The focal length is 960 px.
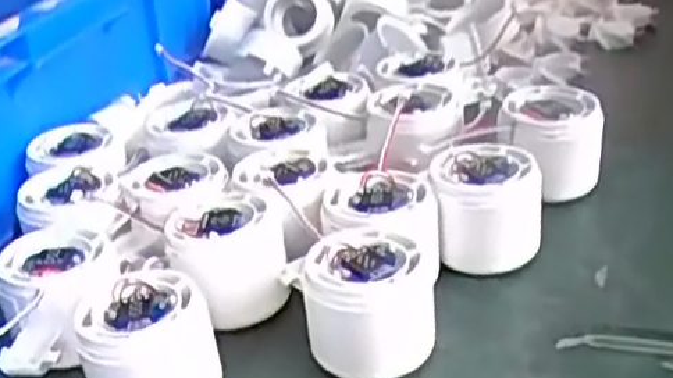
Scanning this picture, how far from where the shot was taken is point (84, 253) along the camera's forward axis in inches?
18.00

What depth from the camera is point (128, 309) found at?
0.415 m

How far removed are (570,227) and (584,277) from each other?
62mm

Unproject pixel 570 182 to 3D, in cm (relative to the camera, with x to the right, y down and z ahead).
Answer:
(13.8, -0.4, 57.0)

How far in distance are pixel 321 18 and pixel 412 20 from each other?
6.8 centimetres

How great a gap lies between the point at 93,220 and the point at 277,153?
10.8 centimetres

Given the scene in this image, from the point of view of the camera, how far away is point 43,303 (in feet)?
1.448

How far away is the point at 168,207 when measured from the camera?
0.494 m

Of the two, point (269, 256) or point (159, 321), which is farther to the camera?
point (269, 256)

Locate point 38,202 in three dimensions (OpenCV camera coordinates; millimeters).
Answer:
(-159, 7, 504)

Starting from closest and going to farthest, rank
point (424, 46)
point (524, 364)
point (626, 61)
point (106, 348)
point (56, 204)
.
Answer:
point (106, 348), point (524, 364), point (56, 204), point (424, 46), point (626, 61)

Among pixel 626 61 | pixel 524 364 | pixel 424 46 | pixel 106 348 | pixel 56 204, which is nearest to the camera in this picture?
pixel 106 348

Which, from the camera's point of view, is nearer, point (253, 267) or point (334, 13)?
point (253, 267)

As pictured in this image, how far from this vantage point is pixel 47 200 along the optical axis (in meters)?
0.506

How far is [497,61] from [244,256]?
0.319m

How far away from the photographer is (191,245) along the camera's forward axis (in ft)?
1.504

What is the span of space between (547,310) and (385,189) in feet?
0.322

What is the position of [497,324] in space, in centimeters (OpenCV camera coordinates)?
(7.7, 6.5, 46.0)

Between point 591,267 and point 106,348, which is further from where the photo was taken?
point 591,267

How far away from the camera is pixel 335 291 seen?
1.355 feet

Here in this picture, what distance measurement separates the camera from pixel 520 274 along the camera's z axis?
0.497 meters

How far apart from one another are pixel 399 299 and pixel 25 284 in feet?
0.571

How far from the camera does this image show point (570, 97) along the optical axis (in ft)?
1.839
